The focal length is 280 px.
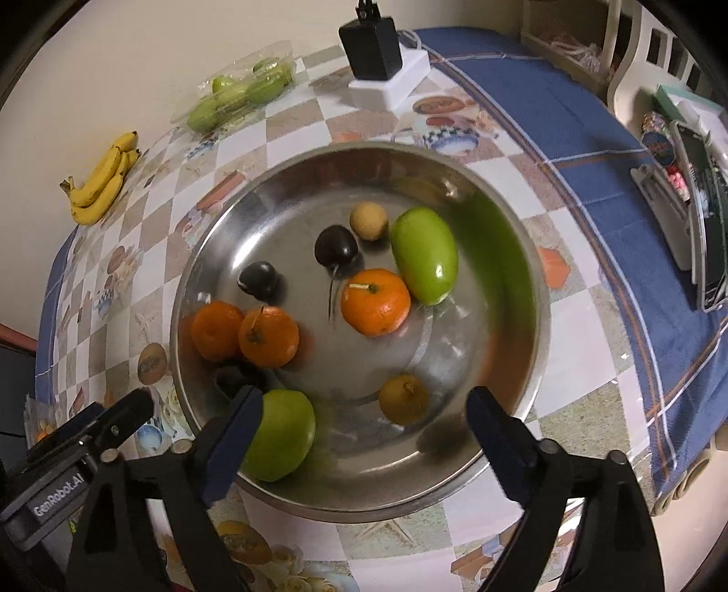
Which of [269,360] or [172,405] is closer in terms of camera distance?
[269,360]

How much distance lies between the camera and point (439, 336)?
15.4cm

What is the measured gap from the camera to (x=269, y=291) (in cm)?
17.9

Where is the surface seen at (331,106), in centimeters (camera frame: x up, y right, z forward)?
(22.2, -3.3, 23.9)

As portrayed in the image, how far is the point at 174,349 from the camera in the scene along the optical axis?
157 millimetres

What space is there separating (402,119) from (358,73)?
0.220 ft

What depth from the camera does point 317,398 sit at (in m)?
0.160

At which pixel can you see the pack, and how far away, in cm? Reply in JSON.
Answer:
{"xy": [236, 95], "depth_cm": 24.3}

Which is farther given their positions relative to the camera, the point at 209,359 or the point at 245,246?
the point at 245,246

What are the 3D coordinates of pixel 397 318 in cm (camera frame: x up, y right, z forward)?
(-0.3, 1.8, 14.1)

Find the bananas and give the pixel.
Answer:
[102,182]

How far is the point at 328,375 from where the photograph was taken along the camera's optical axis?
0.533 feet

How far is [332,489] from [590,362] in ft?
0.550

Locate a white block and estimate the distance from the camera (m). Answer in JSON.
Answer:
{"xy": [390, 89], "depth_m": 0.197}

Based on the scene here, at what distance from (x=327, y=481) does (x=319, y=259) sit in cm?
13.1

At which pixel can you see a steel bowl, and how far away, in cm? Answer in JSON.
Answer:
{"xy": [509, 255], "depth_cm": 13.5}

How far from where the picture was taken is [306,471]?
0.139m

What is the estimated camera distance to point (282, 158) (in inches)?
8.95

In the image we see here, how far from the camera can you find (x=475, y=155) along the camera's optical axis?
184 mm

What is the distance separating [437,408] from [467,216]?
0.374 ft

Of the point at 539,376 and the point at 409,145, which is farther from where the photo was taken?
the point at 409,145
